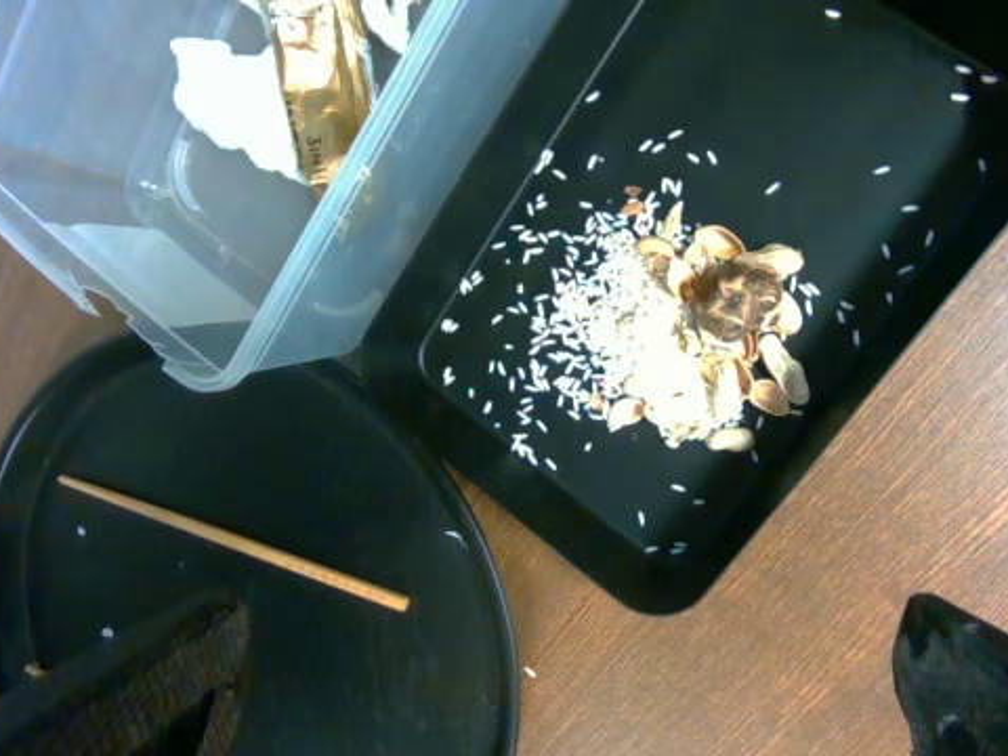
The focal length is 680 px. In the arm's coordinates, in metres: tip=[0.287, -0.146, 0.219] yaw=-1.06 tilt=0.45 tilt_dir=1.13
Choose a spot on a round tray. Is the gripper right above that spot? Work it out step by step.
Round tray: pixel (276, 458)
Going straight down, the gripper lands at: (703, 424)
Gap right in the picture ~ -0.230 m
Gap up in the picture ~ -0.029 m
Picture right, in the arm's axes = (cos(yaw), sin(yaw)) = (cos(-1.06), sin(-1.06)) = (0.489, -0.872)
Picture up, in the arm's axes = (-sin(yaw), cos(yaw)) = (0.872, 0.489)
Move = gap right * picture right + gap up * picture up = -0.230 * (0.489, -0.872) + (-0.029) * (0.872, 0.489) = (-0.138, 0.186) m
Target = tip + move = (0.287, -0.146) + (-0.138, 0.186) = (0.149, 0.040) m
Length of the move = sqrt((-0.138)**2 + 0.186**2) = 0.232 m
Lined up (within 0.02 m)? 0.232 >= 0.02, so no
